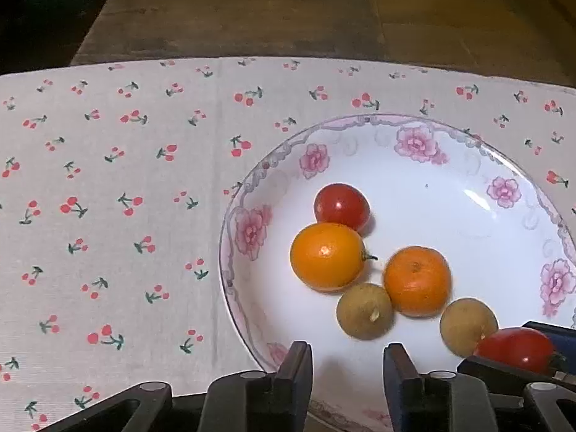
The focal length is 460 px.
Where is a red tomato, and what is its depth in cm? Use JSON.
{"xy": [339, 203], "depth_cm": 23.1}
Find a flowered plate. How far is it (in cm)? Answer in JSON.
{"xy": [439, 189], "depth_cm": 27.3}
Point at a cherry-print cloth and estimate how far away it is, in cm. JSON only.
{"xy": [41, 273], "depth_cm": 21.2}
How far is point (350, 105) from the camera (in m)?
0.309
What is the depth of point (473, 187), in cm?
27.0
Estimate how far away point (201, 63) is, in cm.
30.6
